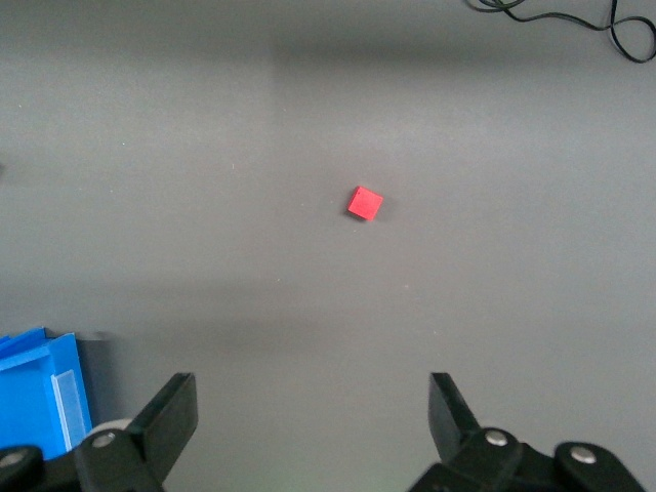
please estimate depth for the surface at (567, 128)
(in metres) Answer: 0.550 m
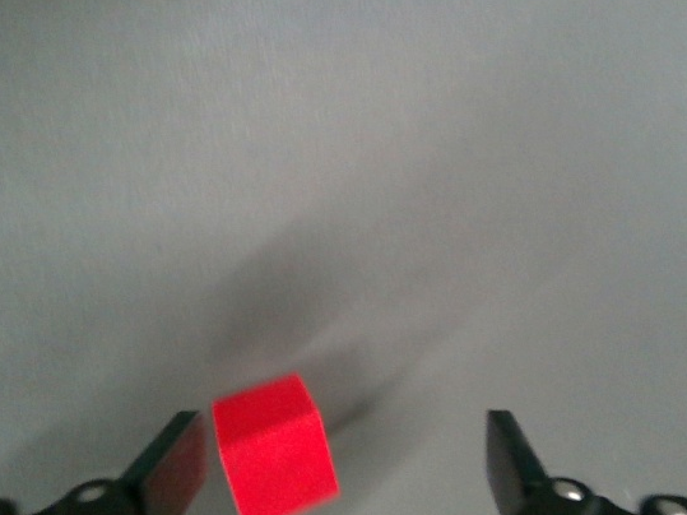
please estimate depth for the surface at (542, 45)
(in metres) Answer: 0.211 m
